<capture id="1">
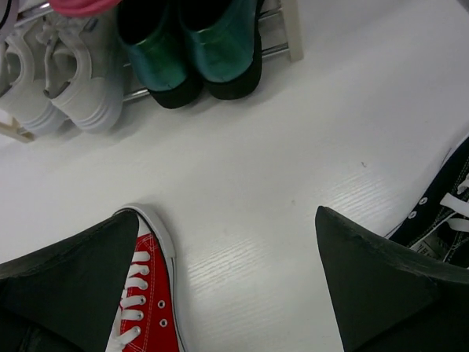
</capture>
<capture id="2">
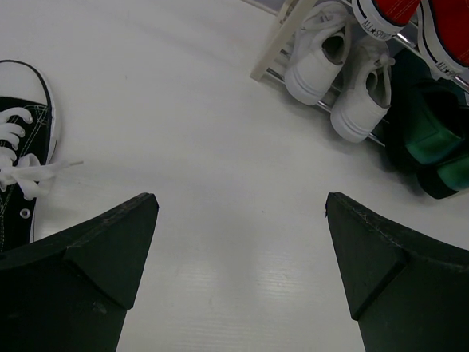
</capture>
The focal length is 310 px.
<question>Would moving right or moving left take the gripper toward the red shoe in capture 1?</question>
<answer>left</answer>
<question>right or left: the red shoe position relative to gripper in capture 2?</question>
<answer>right</answer>
